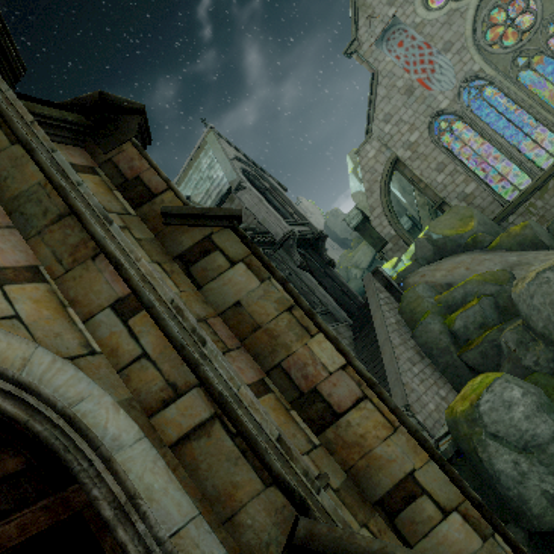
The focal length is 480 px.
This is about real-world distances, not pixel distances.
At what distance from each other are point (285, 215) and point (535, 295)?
55.3ft

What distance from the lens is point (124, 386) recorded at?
3.36 m

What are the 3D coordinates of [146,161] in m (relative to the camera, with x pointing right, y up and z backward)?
(-1.81, 1.54, -6.69)

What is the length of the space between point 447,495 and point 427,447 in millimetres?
519

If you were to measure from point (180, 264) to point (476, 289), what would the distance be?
735 inches

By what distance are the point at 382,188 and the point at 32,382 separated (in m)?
31.9

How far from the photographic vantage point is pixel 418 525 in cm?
485

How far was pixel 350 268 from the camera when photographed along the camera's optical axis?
188 feet

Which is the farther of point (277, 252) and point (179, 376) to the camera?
point (277, 252)

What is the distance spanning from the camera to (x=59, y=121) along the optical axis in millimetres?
6400

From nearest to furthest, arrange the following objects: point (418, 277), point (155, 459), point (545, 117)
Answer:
1. point (155, 459)
2. point (418, 277)
3. point (545, 117)

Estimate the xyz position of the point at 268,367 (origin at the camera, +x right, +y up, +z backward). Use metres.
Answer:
(-0.11, -1.05, -5.50)

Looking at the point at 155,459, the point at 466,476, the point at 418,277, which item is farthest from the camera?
the point at 418,277

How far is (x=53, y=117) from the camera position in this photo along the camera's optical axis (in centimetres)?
630

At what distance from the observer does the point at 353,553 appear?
2.91 m

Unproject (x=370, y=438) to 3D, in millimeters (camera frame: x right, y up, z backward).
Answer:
(999, -1772, -5224)

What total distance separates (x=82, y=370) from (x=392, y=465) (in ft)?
11.5

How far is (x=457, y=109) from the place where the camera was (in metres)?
30.8

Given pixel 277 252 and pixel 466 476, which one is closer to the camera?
pixel 466 476

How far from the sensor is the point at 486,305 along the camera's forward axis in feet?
68.7

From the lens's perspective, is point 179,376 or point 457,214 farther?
point 457,214

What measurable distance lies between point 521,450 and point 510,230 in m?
15.4

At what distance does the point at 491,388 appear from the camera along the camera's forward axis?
13825 millimetres
